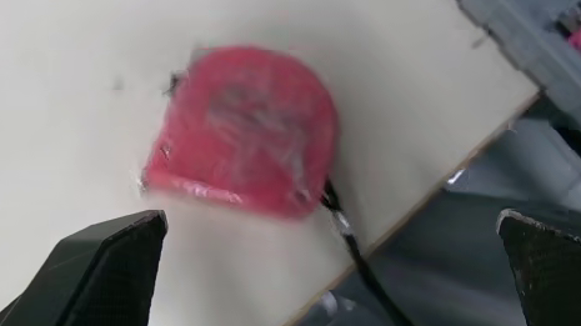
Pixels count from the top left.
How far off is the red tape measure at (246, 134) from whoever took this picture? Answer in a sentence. The range from the camera to the red tape measure at (246, 134) is 16.2 cm.
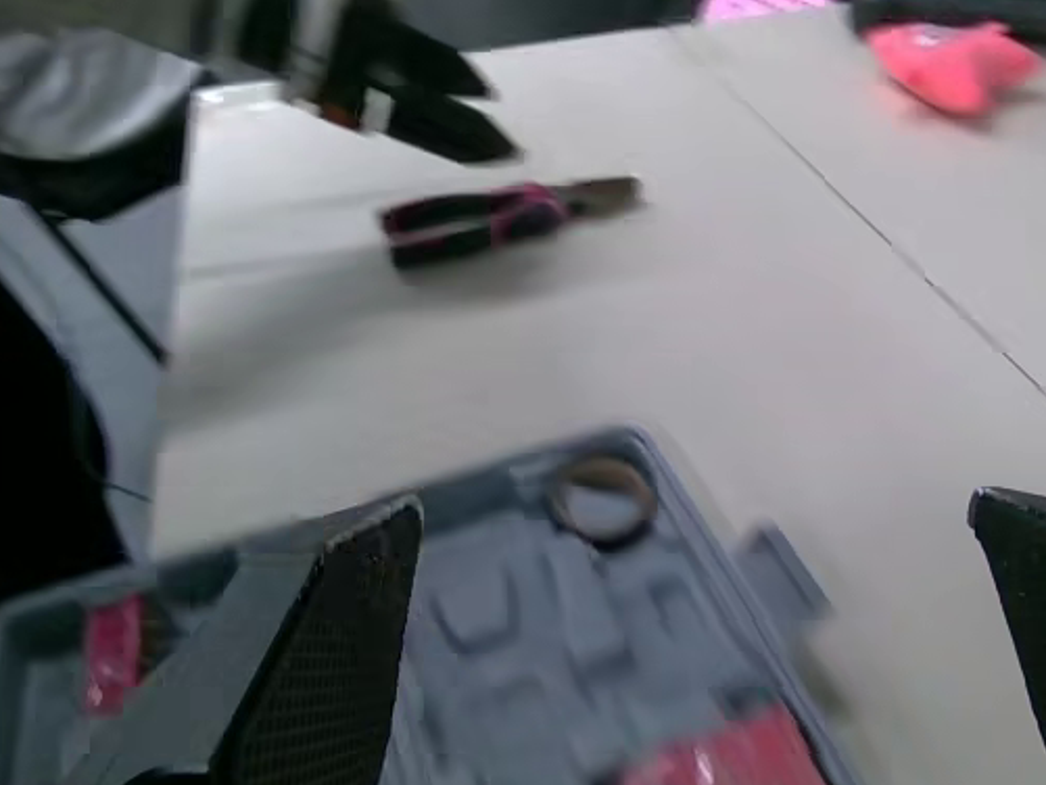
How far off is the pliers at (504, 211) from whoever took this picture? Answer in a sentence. The range from the camera to the pliers at (504, 211) is 46.5 cm.
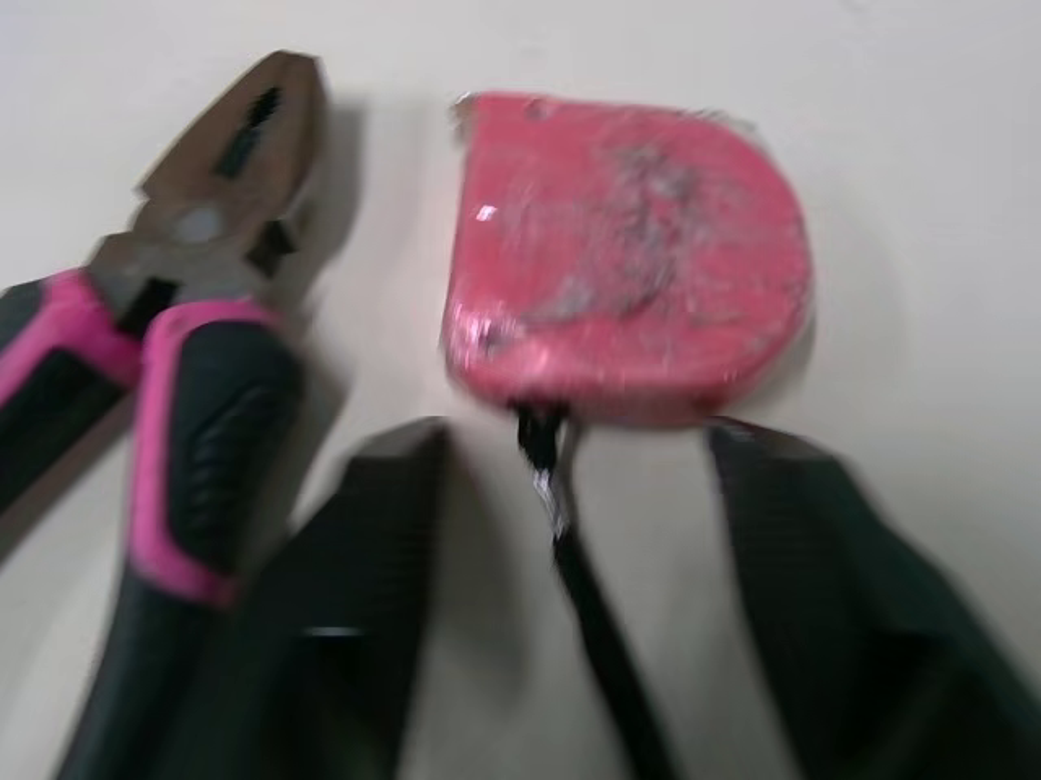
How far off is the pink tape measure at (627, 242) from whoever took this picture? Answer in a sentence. The range from the camera to the pink tape measure at (627, 242) is 10.4 cm.
